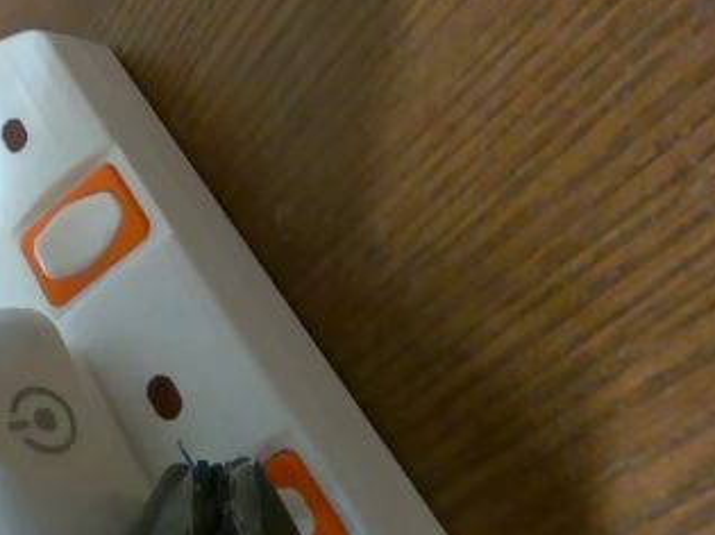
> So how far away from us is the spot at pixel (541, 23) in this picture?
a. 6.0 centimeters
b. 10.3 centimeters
b
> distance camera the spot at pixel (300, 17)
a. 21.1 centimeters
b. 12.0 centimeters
b
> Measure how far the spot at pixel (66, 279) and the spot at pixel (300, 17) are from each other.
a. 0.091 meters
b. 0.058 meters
b
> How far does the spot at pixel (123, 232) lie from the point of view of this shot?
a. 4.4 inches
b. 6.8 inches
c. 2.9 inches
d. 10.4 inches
a
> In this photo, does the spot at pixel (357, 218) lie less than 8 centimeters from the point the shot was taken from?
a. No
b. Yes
a
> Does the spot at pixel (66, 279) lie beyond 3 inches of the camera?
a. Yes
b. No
a
